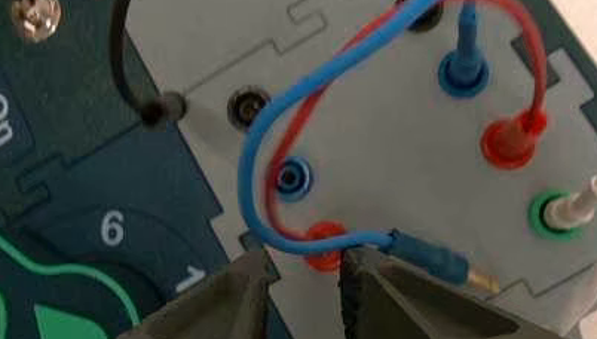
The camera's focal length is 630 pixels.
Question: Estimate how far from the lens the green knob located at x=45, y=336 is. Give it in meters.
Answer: 0.162

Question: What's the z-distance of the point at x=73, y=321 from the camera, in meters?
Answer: 0.161

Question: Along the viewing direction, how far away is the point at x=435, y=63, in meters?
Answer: 0.175

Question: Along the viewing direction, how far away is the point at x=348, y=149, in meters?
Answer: 0.176

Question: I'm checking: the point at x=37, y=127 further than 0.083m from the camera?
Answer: yes

